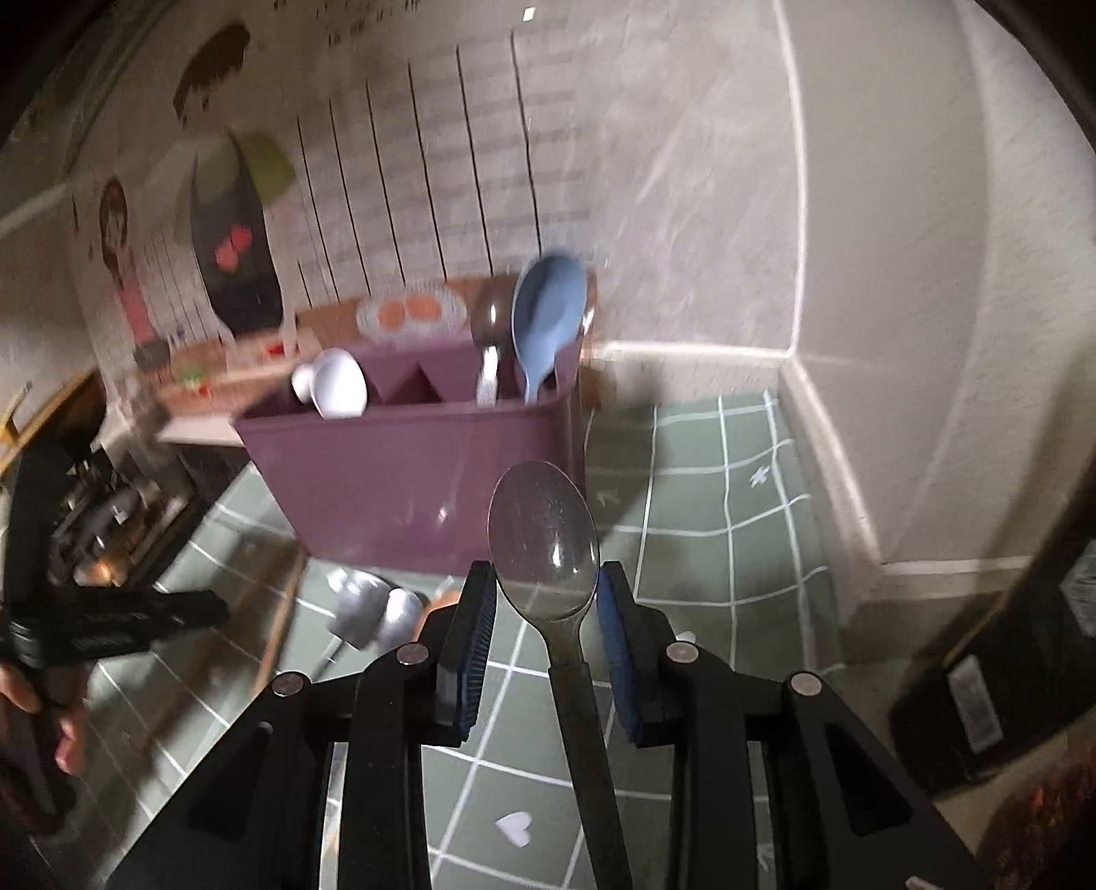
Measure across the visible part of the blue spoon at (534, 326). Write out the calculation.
Actual size ≈ 3.2 cm
Endpoints: (512, 322), (577, 335)
Apparent size = √((577 - 512)² + (335 - 322)²) = 66 px
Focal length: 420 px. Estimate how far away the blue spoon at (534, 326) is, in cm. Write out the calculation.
Depth = focal length × actual size / apparent size = 420 × 3.2 / 66 = 20.4 cm
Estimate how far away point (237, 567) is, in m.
0.241
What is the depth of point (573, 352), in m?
0.185
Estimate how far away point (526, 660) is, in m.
0.179
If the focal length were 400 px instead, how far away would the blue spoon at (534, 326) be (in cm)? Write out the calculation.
Depth = focal length × actual size / apparent size = 400 × 3.2 / 66 = 19.4 cm
